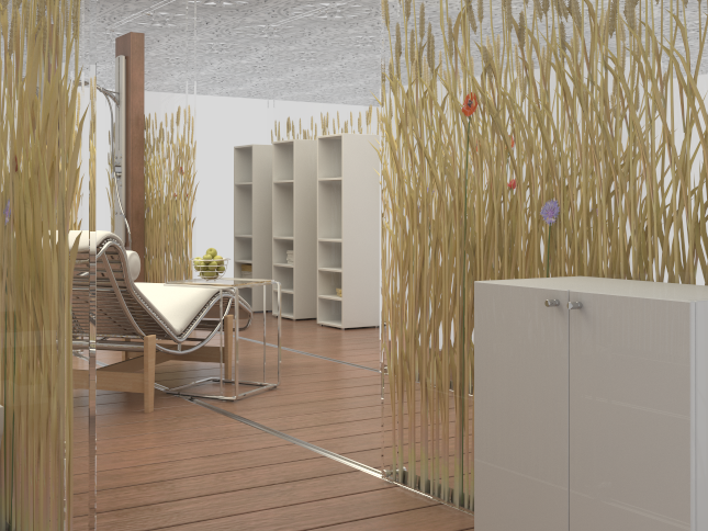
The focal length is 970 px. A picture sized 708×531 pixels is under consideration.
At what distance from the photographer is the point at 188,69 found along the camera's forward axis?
24.7 feet

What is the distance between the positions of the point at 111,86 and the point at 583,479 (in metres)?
7.50

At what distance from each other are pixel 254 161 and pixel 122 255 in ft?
14.5

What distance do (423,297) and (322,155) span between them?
15.1 ft

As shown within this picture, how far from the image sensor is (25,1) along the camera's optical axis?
90.6 inches

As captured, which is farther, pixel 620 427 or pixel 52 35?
pixel 52 35

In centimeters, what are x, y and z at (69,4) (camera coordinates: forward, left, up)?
(224, 67, 62)

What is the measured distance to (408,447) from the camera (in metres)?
3.15

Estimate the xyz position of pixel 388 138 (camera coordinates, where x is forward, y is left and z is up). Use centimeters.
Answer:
(319, -11, 42)

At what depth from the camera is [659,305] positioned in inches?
74.6

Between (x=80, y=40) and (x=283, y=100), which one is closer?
(x=80, y=40)

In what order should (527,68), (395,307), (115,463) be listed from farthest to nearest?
(115,463)
(395,307)
(527,68)

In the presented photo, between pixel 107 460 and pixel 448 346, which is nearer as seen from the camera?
pixel 448 346

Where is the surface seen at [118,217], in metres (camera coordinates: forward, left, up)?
(8.19, 2.02, 0.41)

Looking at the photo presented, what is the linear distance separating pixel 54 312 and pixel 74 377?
19cm

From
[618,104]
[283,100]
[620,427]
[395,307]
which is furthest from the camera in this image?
[283,100]

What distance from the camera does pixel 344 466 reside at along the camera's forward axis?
3.45 m

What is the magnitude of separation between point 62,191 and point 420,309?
1.32 meters

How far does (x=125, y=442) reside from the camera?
3.74 meters

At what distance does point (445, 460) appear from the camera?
301 centimetres

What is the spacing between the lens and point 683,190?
227cm

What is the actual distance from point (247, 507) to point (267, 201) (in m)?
5.71

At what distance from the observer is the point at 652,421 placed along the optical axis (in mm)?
1920
